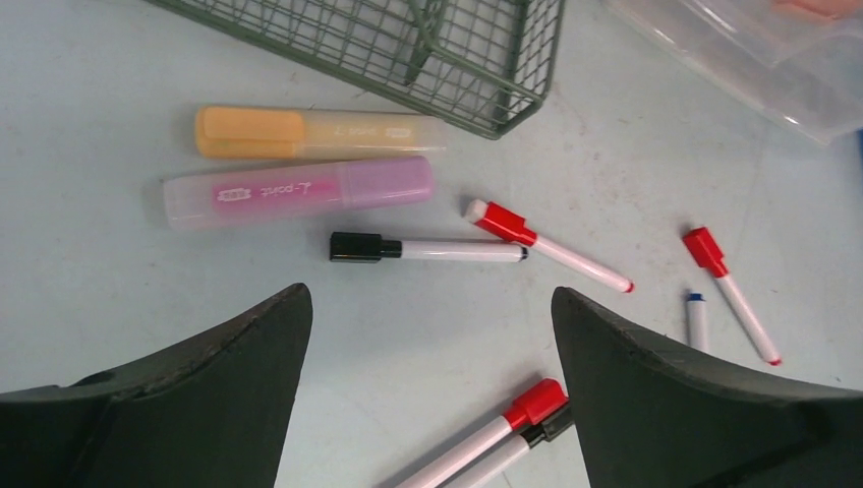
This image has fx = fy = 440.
Suppose the yellow highlighter near [243, 132] was the goal and the gripper had been traveling to the left as the camera sees it. Has it overshot or stopped short?
=> Stopped short.
If the yellow highlighter near [243, 132] were pushed a little toward the right edge of the frame, would it get farther from the centre?
=> No.
